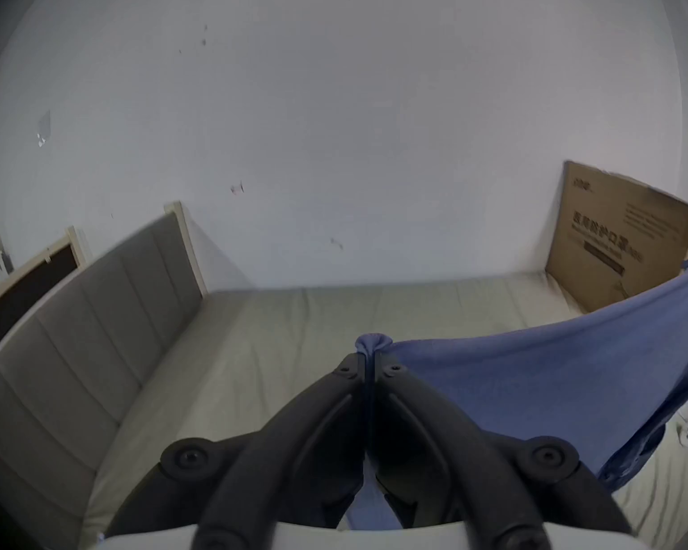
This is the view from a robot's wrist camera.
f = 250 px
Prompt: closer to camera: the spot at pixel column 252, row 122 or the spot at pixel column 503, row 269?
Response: the spot at pixel column 252, row 122

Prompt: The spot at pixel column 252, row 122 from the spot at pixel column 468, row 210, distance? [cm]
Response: It's about 79.1 cm.

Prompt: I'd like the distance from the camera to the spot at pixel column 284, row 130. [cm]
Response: The depth is 69.6 cm.

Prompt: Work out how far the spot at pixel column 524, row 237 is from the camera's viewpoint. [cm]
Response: Roughly 84.0 cm.

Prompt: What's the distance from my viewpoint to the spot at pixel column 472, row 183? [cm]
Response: I'd estimate 75.1 cm.

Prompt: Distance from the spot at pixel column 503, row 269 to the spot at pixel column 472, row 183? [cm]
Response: They're about 40.2 cm apart.

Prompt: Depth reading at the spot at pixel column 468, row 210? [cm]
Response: I'd estimate 80.1 cm.

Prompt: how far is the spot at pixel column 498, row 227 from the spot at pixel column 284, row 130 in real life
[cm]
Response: That's roughly 83.2 cm.

